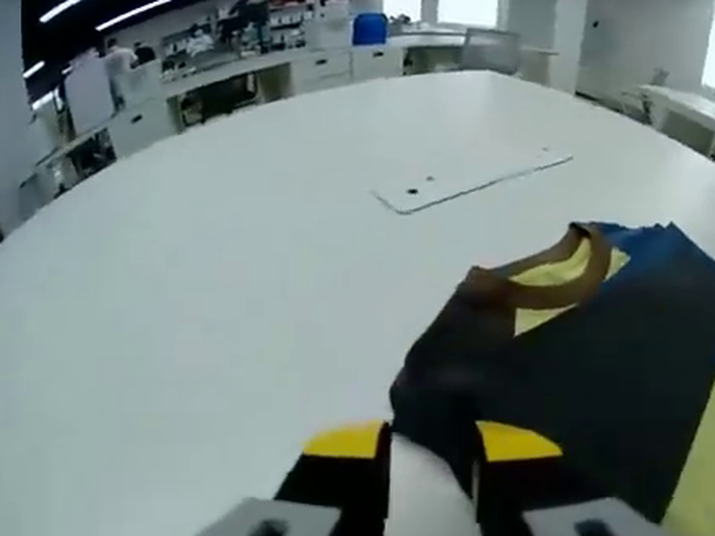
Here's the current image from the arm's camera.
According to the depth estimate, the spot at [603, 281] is 20 cm from the camera.
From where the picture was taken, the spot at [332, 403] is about 18 cm away.
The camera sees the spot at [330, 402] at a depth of 18 cm.
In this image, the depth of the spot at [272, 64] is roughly 182 cm.
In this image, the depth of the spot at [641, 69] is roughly 273 cm.
